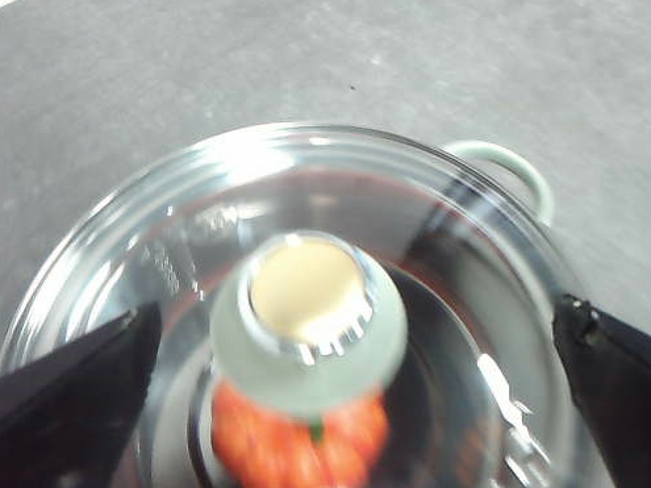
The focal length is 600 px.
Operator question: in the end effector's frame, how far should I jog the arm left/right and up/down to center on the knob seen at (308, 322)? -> left by 0.017 m; down by 0.036 m
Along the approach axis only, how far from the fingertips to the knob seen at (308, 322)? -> about 0.055 m
